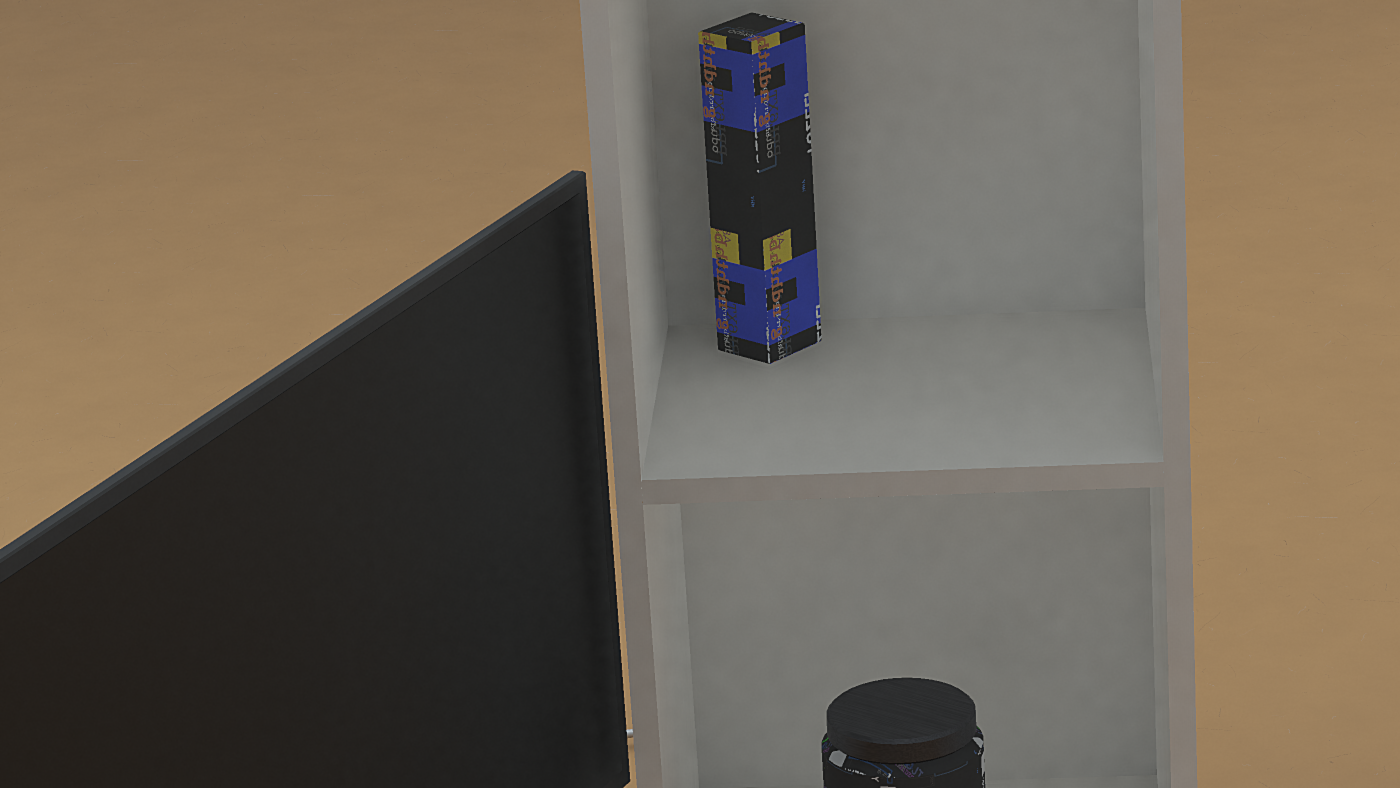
Prompt: Work out how far the box near (x=760, y=186) is from the camera's viewpoint.
Response: The range from the camera to the box near (x=760, y=186) is 2.3 metres.

Prompt: Is the camera closer to the spot at (x=1197, y=467) than to the jar near (x=903, y=737)? Return a boolean.
Response: false

Prompt: Depth comparison between the spot at (x=682, y=709) and the spot at (x=433, y=476): which is farther?
Response: Between the spot at (x=682, y=709) and the spot at (x=433, y=476), the object deeper in the scene is the spot at (x=682, y=709).

Prompt: Tell me the distance between the camera and the spot at (x=1097, y=38).
Response: The distance from the camera to the spot at (x=1097, y=38) is 2.4 metres.

Prompt: From where this photo was taken, how far away is the spot at (x=441, y=687)?
Response: The spot at (x=441, y=687) lies at roughly 2.1 metres from the camera.

Prompt: What's the distance to the spot at (x=547, y=635) from the camera position?
Response: The spot at (x=547, y=635) sits 2.2 metres from the camera.

Prompt: How far does the box near (x=760, y=186) sit from the spot at (x=682, y=709)?
Response: The distance of the spot at (x=682, y=709) from the box near (x=760, y=186) is about 0.3 metres.

